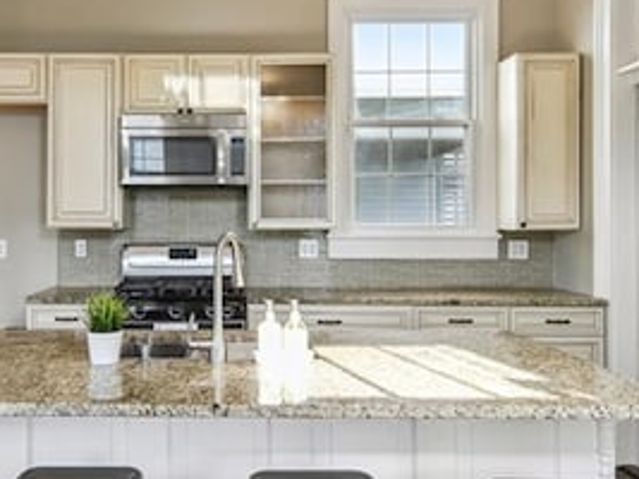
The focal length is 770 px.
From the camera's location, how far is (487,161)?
4.84 meters

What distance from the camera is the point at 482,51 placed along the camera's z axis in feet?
16.0

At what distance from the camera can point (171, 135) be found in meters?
4.24

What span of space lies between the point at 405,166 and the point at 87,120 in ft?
6.37

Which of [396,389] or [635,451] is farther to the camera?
[635,451]

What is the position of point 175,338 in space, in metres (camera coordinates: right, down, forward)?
(-0.46, 0.32, 2.41)

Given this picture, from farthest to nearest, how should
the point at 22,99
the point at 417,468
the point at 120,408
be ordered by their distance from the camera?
the point at 22,99 > the point at 417,468 > the point at 120,408

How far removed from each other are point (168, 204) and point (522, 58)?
2.18 metres

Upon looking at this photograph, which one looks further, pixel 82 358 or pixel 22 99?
pixel 22 99

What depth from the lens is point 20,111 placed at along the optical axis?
14.9 feet

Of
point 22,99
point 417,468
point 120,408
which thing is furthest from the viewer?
point 22,99

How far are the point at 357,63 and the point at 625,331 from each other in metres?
2.16

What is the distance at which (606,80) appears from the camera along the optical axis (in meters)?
4.26

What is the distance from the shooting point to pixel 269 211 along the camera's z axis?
4579 mm

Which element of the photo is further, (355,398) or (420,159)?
(420,159)

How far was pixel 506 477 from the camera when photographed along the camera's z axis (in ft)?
6.58

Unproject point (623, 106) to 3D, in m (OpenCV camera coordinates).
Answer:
(1.54, -0.68, 4.23)

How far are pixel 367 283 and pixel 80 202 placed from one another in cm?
180

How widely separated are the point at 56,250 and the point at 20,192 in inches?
16.2

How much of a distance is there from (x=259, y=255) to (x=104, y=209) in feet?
3.30

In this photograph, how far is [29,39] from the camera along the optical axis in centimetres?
454

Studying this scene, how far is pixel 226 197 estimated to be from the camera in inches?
184

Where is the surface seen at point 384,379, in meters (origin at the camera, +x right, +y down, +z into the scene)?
(0.15, 0.34, 1.89)
